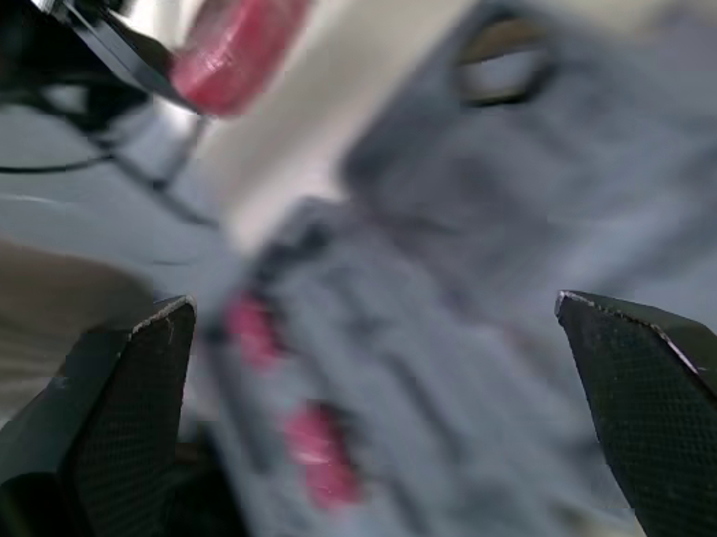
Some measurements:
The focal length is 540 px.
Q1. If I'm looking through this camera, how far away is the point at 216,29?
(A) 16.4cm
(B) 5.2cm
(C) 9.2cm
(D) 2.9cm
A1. A

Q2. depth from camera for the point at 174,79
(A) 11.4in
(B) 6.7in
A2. B

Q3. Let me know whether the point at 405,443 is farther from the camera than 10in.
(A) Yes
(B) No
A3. B

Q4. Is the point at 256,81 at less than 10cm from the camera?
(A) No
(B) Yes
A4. A

